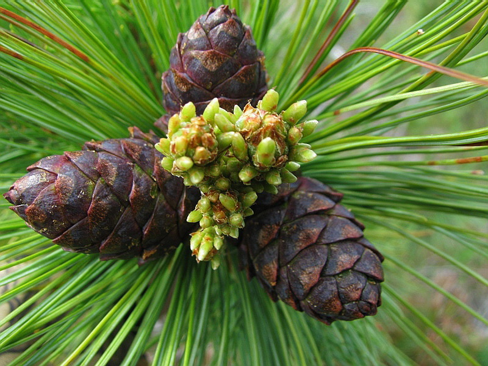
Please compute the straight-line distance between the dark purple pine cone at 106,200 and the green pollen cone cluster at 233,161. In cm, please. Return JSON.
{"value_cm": 3.7}

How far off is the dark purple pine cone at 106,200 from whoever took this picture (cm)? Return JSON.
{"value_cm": 13.1}

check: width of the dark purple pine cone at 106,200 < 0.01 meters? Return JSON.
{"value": false}

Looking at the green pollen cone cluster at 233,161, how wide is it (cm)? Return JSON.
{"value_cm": 4.0}

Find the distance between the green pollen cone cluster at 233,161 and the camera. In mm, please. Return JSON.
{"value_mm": 121}

